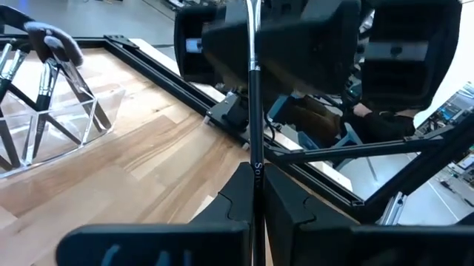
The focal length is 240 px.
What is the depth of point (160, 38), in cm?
318.6
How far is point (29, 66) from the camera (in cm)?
39.0
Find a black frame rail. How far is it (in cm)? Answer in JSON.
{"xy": [438, 148], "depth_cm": 43.7}
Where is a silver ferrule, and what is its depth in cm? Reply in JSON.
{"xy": [48, 80], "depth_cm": 27.1}
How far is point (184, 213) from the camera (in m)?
0.32
